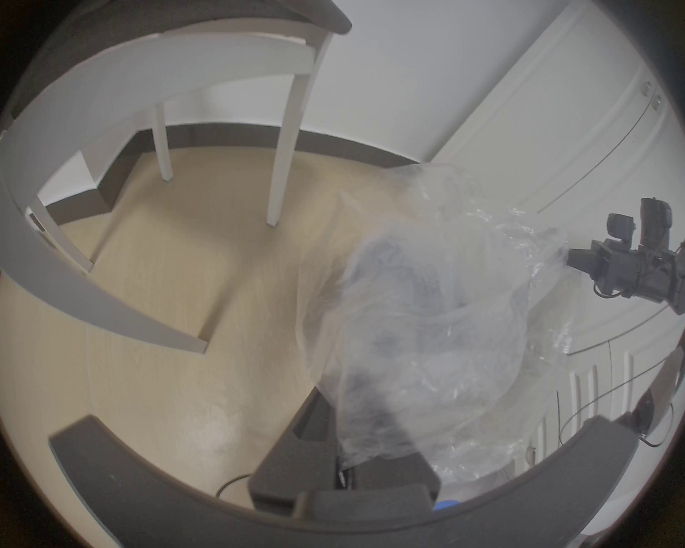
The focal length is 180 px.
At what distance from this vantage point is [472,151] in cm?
45.8

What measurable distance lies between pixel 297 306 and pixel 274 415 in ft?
0.729

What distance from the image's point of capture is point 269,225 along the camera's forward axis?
1.470 feet

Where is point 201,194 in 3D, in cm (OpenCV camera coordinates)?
(-38.5, -21.9, 40.4)

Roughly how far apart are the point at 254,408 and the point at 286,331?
160 mm

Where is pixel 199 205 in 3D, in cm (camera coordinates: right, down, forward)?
(-37.3, -18.0, 39.0)

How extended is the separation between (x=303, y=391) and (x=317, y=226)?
0.411 metres

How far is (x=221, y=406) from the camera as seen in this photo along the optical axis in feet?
0.812

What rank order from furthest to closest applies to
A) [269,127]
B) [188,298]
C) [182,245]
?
[269,127], [182,245], [188,298]

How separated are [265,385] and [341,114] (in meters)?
0.850

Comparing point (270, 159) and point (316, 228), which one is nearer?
point (316, 228)

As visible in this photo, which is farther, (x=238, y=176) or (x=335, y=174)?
(x=335, y=174)

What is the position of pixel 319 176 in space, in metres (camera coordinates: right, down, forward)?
(-0.080, -0.356, 0.618)

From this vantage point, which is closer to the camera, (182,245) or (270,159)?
(182,245)

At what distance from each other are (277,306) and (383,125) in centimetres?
79.2

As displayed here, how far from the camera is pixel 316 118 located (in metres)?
0.544

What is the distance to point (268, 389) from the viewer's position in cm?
29.5

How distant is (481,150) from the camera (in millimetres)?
432

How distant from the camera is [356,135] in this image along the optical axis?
0.650 meters

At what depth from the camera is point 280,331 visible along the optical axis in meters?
0.353

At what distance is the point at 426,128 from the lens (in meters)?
0.663

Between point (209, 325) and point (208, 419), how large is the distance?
177 mm

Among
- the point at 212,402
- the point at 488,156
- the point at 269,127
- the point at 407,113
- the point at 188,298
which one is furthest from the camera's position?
the point at 407,113
